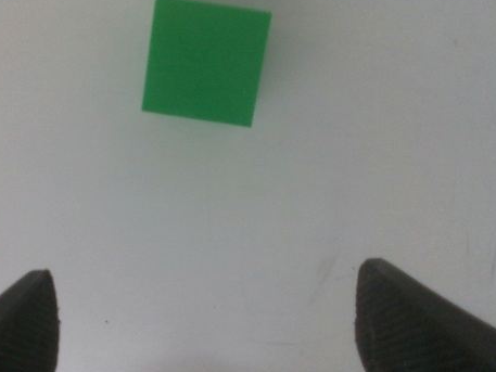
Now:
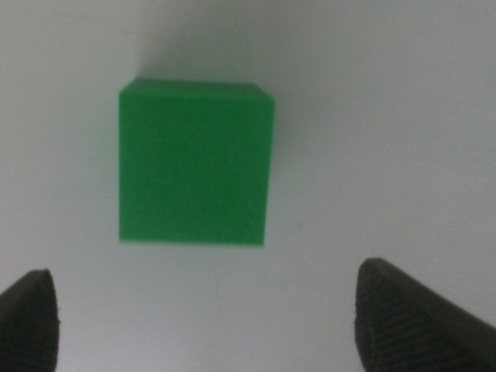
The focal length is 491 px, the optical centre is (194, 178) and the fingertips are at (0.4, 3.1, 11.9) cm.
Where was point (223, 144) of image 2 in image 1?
[228, 42]
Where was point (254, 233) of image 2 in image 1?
[245, 116]
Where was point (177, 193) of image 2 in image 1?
[190, 78]
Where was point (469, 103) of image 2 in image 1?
[425, 56]
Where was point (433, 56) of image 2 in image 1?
[398, 14]
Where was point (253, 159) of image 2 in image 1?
[249, 56]
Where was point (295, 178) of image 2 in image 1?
[283, 103]
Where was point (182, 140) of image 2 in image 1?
[198, 36]
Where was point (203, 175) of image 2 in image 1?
[211, 65]
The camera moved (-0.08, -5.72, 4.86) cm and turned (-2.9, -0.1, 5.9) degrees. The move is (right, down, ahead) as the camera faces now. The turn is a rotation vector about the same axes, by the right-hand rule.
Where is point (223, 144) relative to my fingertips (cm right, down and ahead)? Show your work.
Same point in image 1: (228, 42)
Lens distortion: small
With the camera's turn undone = (228, 42) rotated by (2.9, 0.1, -5.9) degrees = (214, 12)
Parallax in y = 12 - 144 = -132 px
Pixels from centre = 12 - 178 = -166 px
Depth = (focal length * move down - pixels from centre * move ahead) / parallax = (491 * (-5.72) - (-166) * 4.86) / (-132) = (-2808.52 - (-806.76)) / (-132) = -2001.76 / (-132) = 15.2 cm
Right of the camera = (x - centre x) * depth / focal length = (223 - 194) * 15.2 / 491 = 0.9 cm
Down from the camera = (y - centre y) * depth / focal length = (144 - 178) * 15.2 / 491 = -1.1 cm
From the fingertips = (right, down, depth) - fingertips = (0.9, -1.1, 15.2) - (0.4, 3.1, 11.9) = (0.5, -4.2, 3.3) cm
If I closed now, would that point be between the fingertips? no
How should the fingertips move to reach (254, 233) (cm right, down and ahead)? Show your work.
Same point in image 1: (245, 116)
Lens distortion: small
With the camera's turn undone = (245, 116) rotated by (2.9, 0.1, -5.9) degrees = (238, 86)
Parallax in y = 86 - 233 = -147 px
Pixels from centre = 86 - 178 = -92 px
Depth = (focal length * move down - pixels from centre * move ahead) / parallax = (491 * (-5.72) - (-92) * 4.86) / (-147) = (-2808.52 - (-447.12)) / (-147) = -2361.4 / (-147) = 16.1 cm
Right of the camera = (x - centre x) * depth / focal length = (254 - 194) * 16.1 / 491 = 2.0 cm
Down from the camera = (y - centre y) * depth / focal length = (233 - 178) * 16.1 / 491 = 1.8 cm
From the fingertips = (right, down, depth) - fingertips = (2.0, 1.8, 16.1) - (0.4, 3.1, 11.9) = (1.6, -1.3, 4.2) cm
If I closed now, would that point be between the fingertips? no
